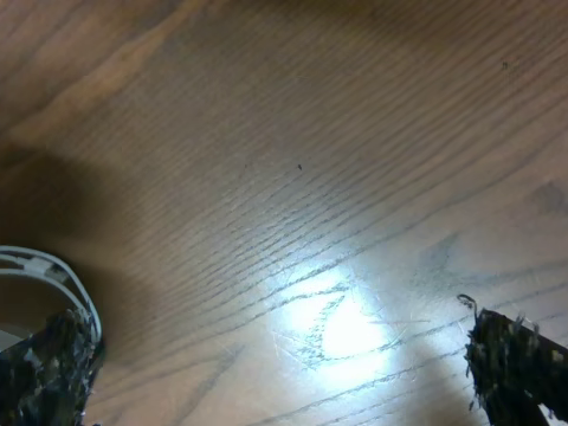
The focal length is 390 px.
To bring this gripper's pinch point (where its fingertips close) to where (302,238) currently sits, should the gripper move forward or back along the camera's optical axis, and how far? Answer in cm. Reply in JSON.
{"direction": "forward", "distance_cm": 14.3}

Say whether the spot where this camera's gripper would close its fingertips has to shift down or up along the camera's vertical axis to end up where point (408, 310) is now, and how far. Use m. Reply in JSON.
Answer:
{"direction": "down", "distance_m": 0.027}

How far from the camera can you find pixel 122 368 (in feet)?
0.912

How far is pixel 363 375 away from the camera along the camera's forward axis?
261 mm

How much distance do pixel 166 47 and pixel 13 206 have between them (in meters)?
0.150

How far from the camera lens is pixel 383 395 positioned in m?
0.264

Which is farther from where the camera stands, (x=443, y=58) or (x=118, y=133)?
(x=118, y=133)

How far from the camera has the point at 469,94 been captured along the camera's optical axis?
207 mm

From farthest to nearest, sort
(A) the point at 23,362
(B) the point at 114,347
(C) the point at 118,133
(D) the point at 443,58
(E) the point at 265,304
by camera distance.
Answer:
(B) the point at 114,347, (E) the point at 265,304, (C) the point at 118,133, (D) the point at 443,58, (A) the point at 23,362

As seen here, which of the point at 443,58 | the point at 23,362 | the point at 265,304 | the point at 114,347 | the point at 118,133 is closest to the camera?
the point at 23,362

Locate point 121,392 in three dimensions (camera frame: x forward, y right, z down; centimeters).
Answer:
(28.4, -12.3, 13.5)

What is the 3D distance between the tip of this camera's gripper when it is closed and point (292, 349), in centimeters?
17.6

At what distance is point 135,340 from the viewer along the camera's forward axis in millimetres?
270

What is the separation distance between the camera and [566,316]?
23.7 cm

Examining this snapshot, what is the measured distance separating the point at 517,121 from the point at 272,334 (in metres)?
0.193

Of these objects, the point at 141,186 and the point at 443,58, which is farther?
the point at 141,186

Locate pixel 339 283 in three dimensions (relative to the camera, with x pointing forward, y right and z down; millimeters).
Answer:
(244, 35, 44)

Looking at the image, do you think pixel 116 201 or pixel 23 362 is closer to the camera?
pixel 23 362

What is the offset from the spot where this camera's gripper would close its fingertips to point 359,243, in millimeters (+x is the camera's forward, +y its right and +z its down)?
(141, 49, -16)

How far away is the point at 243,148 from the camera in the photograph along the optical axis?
0.741ft

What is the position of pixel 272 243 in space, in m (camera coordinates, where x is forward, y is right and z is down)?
(0.241, -0.007, 0.019)

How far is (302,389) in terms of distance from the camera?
26.9 centimetres

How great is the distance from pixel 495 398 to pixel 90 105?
240 millimetres

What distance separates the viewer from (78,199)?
244mm

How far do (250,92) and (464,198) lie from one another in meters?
0.136

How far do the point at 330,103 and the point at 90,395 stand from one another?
0.276m

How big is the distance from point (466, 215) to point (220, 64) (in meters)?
0.165
